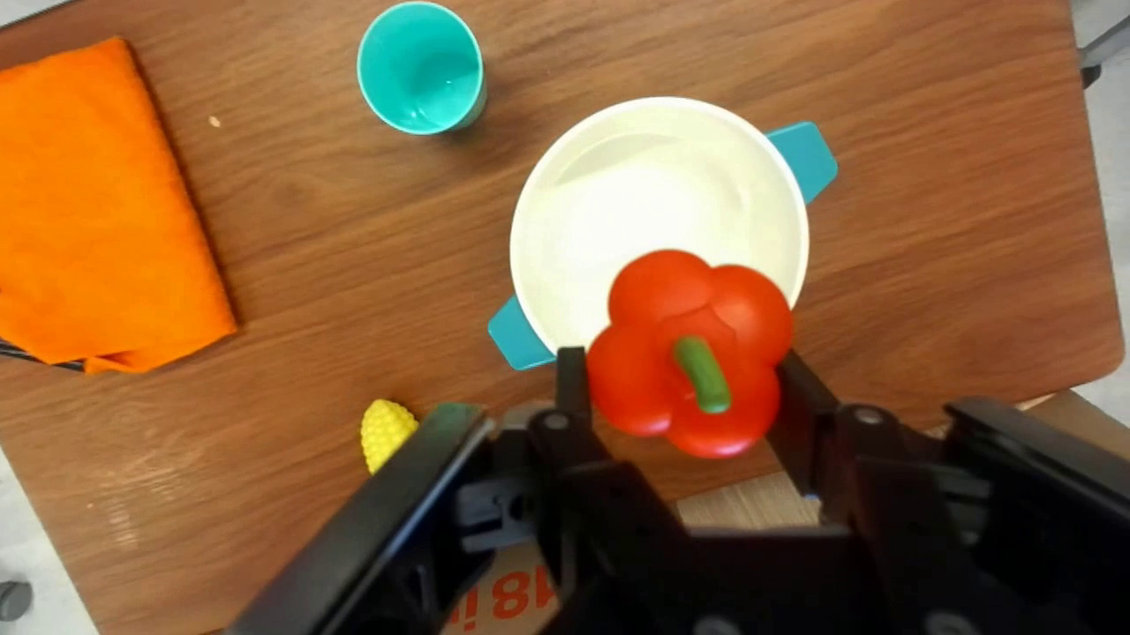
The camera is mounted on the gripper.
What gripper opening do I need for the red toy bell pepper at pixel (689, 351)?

4.0 cm.

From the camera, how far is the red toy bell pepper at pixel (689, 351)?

13.7 cm.

